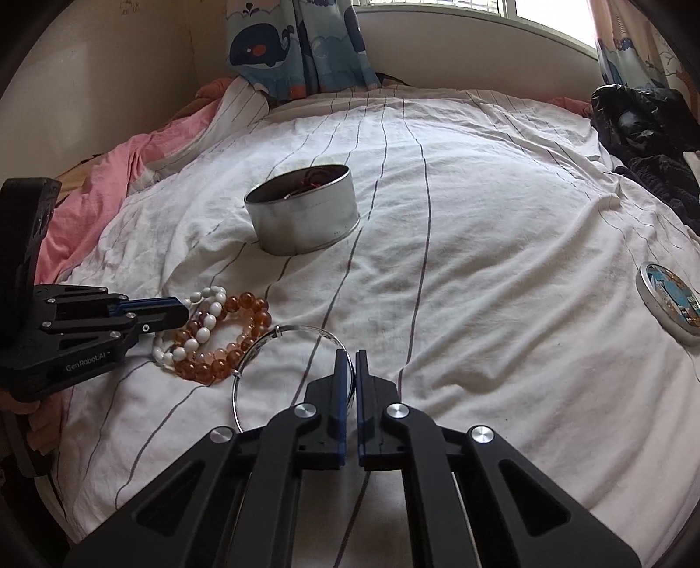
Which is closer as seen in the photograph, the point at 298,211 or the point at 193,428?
the point at 193,428

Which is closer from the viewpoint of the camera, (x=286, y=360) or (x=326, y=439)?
(x=326, y=439)

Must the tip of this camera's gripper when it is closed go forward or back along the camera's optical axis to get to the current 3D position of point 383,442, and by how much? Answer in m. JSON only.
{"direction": "back", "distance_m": 0.057}

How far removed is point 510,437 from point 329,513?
0.269 ft

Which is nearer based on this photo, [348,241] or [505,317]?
[505,317]

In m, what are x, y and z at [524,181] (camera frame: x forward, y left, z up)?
(0.250, -0.205, 0.133)

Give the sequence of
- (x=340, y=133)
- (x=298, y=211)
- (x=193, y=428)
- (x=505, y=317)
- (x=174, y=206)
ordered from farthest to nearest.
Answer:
(x=340, y=133) → (x=174, y=206) → (x=298, y=211) → (x=505, y=317) → (x=193, y=428)

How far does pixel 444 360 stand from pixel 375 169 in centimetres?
26.4

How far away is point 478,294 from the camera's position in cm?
15.9

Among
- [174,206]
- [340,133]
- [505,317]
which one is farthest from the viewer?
[340,133]

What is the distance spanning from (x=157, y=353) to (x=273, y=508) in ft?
0.491

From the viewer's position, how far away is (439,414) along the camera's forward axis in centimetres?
11.0

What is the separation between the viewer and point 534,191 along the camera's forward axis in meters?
0.231

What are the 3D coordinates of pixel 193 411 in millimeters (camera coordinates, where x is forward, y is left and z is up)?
(113, 82, -61)

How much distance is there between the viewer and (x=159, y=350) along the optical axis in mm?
144

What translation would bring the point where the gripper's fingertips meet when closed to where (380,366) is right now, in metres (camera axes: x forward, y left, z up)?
(0.009, -0.014, -0.002)

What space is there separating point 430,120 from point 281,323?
0.650 m

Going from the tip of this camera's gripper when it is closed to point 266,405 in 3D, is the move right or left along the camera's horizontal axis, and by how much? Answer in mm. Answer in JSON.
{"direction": "left", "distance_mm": 45}

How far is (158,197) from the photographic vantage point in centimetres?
35.4

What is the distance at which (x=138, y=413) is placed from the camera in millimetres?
107

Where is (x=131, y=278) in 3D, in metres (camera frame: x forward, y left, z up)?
(0.210, 0.228, 0.016)

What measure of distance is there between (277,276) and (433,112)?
660 millimetres

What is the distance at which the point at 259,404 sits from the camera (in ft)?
0.413

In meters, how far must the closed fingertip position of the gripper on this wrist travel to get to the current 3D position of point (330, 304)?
0.054

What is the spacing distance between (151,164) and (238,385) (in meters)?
0.639

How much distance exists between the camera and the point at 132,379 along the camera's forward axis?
0.413ft

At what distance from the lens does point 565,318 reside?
124mm
